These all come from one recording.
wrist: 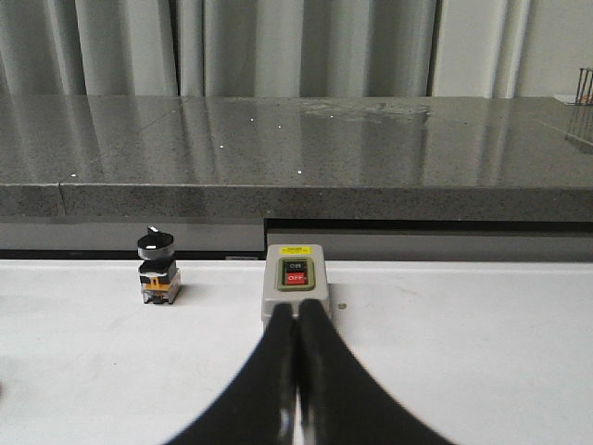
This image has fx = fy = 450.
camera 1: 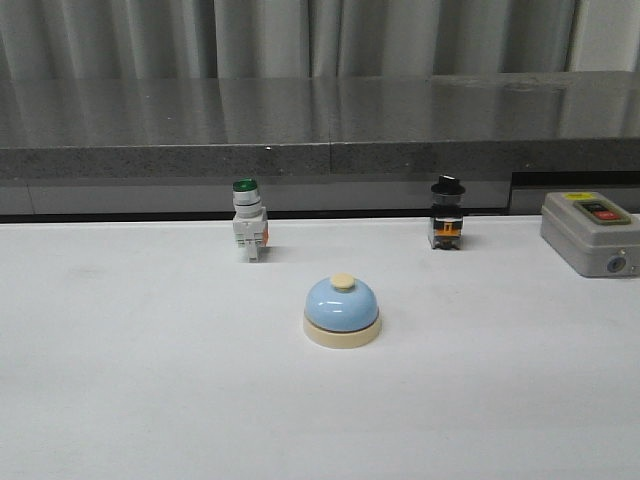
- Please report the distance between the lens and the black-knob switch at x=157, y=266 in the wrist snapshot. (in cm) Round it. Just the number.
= 43
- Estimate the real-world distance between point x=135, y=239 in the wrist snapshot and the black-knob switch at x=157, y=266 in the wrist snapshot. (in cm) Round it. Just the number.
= 11
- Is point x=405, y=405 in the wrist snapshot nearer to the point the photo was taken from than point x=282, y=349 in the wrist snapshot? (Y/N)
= N
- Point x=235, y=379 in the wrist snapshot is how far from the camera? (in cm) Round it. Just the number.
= 8
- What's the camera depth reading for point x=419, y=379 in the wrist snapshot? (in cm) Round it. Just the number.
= 35
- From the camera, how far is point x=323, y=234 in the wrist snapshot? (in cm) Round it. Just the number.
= 50
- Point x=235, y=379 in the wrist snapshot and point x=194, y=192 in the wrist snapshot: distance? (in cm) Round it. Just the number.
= 42
